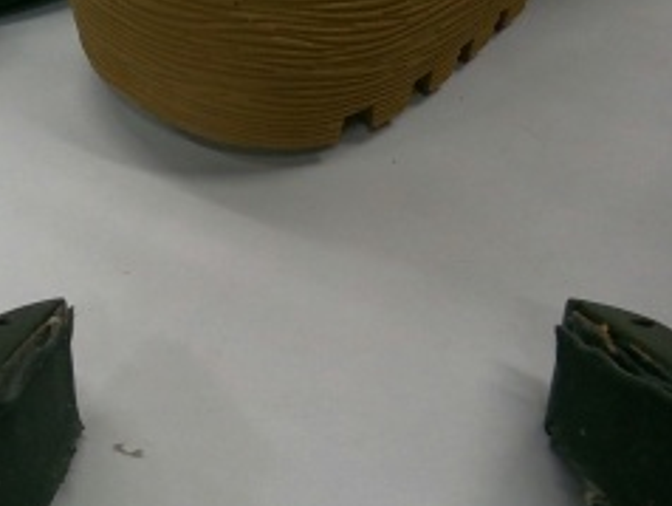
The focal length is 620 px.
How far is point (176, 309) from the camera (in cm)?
11.7
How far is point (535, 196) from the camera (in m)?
0.132
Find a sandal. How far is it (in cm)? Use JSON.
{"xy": [266, 52], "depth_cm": 11.3}
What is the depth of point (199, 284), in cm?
12.0
